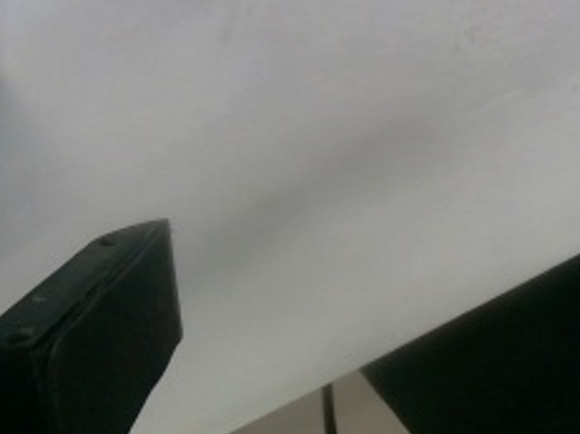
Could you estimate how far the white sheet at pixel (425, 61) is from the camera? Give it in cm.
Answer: roughly 15.4 cm
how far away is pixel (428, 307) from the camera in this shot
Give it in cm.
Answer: roughly 18.1 cm
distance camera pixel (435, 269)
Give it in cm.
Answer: roughly 17.6 cm
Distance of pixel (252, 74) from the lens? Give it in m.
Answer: roughly 0.159 m
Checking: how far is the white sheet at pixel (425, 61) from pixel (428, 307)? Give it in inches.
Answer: roughly 3.2 in
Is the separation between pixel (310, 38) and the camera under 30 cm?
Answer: yes
